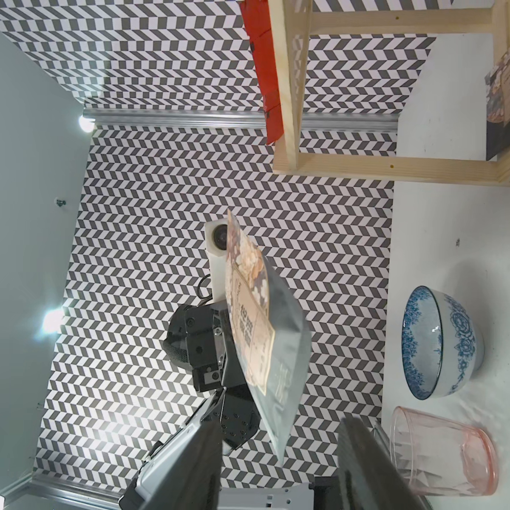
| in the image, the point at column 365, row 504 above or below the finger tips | below |
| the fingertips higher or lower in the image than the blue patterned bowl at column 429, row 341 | lower |
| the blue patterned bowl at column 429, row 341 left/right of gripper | right |
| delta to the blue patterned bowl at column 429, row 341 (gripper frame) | 204 mm right / 145 mm down / 215 mm forward |
